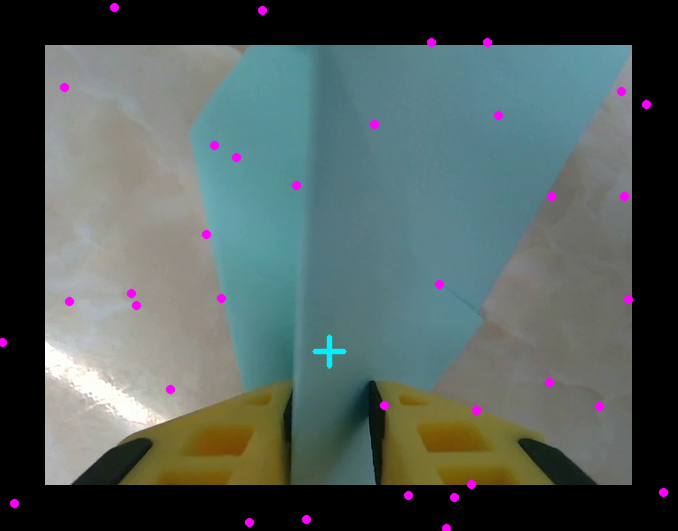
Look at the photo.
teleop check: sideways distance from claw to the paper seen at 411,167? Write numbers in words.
right: two centimetres
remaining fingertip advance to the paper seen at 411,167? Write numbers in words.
four centimetres
